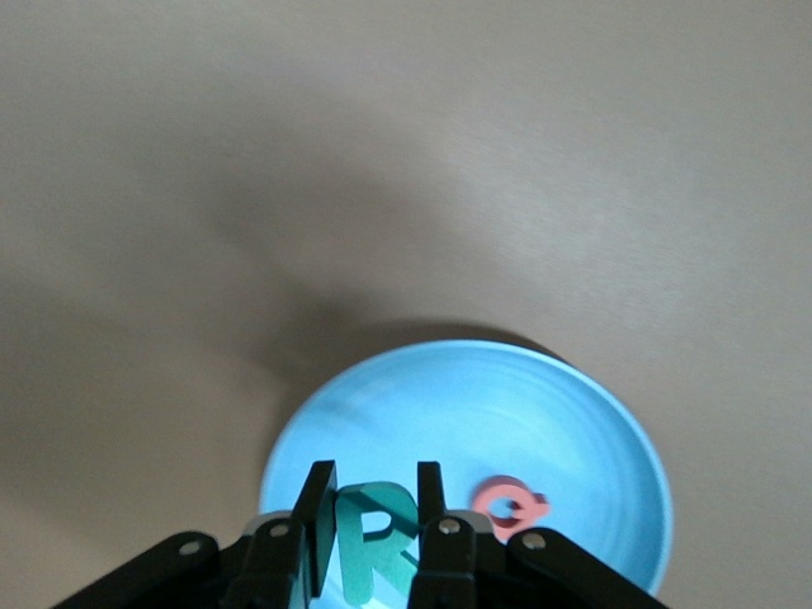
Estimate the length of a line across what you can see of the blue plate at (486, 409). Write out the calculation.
Actual size ≈ 17.3 cm
Edges: (300, 410), (667, 487)
Size in pixels = √((667 - 300)² + (487 - 410)²) = 375 px
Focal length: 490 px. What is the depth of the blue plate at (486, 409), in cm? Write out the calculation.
Depth = focal length × actual size / size in pixels = 490 × 17.3 / 375 = 22.6 cm
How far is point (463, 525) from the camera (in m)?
0.116
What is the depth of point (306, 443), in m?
0.239
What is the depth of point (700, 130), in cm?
21.3
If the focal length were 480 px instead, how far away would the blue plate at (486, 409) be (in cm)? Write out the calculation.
Depth = focal length × actual size / size in pixels = 480 × 17.3 / 375 = 22.1 cm
